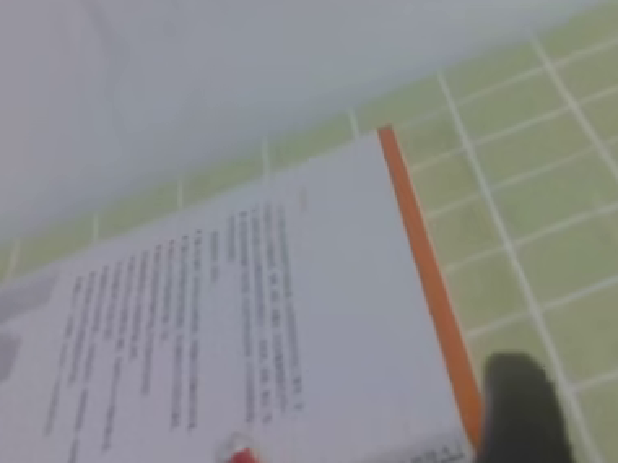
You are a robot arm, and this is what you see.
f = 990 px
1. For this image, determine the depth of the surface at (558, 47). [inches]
Roughly 18 in from the viewpoint.
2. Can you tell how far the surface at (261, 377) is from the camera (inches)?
Around 13 in.
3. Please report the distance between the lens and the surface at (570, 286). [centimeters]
About 33 cm.
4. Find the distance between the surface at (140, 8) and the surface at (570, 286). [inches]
I get 10 in.
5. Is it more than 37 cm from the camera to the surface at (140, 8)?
yep
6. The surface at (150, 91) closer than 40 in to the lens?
yep
